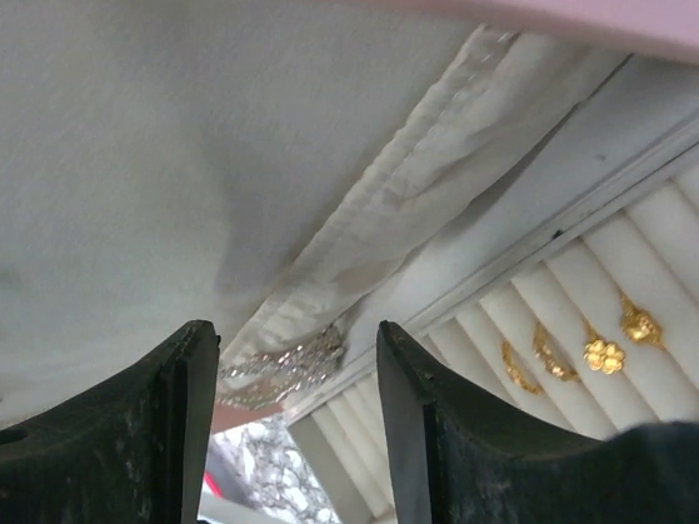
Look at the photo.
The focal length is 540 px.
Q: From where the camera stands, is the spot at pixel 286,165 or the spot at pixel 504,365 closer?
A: the spot at pixel 286,165
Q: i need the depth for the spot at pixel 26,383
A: 0.136 meters
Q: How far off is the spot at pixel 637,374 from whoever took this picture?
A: 0.151 meters
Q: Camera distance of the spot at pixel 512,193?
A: 0.146 meters
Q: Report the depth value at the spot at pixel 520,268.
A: 0.154 meters
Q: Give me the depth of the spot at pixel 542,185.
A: 0.140 meters
